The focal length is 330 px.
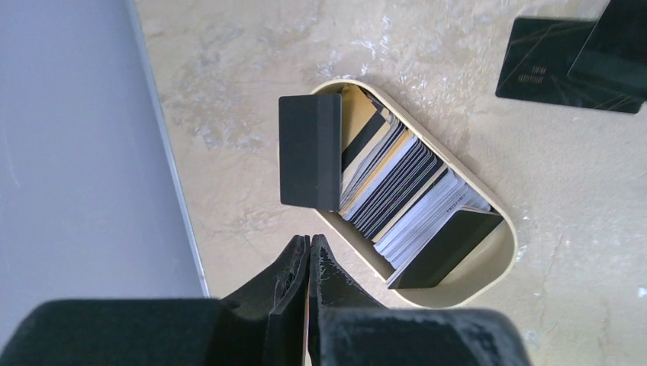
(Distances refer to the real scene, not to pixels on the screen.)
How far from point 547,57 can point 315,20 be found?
174 mm

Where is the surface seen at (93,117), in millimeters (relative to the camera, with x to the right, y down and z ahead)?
(-243, -71, 335)

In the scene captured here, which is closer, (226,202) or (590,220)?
(590,220)

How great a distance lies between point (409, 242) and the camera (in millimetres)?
249

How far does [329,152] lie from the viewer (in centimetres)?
24.2

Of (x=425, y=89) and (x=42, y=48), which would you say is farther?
(x=42, y=48)

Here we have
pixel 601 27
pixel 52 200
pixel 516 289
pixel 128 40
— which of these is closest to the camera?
pixel 601 27

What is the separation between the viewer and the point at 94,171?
33.2 cm

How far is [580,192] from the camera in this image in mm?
230

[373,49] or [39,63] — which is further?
[39,63]

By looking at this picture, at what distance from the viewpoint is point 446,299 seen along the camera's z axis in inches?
9.78

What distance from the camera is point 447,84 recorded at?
0.246 metres

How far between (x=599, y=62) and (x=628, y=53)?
0.014 m

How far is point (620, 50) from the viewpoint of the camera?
20.4 cm

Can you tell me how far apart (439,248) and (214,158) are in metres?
0.241

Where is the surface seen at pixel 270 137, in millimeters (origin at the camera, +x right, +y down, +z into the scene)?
(-55, -46, 314)

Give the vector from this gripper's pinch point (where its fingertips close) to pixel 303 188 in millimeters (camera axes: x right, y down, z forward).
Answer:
(-12, -23, 111)

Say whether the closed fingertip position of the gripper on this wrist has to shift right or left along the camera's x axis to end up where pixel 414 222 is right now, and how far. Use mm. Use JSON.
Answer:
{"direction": "right", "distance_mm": 72}

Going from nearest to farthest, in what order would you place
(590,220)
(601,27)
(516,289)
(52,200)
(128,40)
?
(601,27) → (590,220) → (516,289) → (52,200) → (128,40)

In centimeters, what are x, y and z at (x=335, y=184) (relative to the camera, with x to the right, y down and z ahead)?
(0.5, -0.1, 24.7)

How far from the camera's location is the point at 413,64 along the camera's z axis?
251 millimetres

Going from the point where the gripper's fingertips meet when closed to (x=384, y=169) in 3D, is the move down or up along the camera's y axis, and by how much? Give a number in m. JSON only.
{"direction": "up", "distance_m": 0.037}

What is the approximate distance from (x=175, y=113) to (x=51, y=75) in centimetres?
10.9

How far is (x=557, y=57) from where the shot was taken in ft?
0.711

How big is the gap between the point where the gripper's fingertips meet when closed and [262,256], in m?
0.222

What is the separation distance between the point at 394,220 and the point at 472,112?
100mm
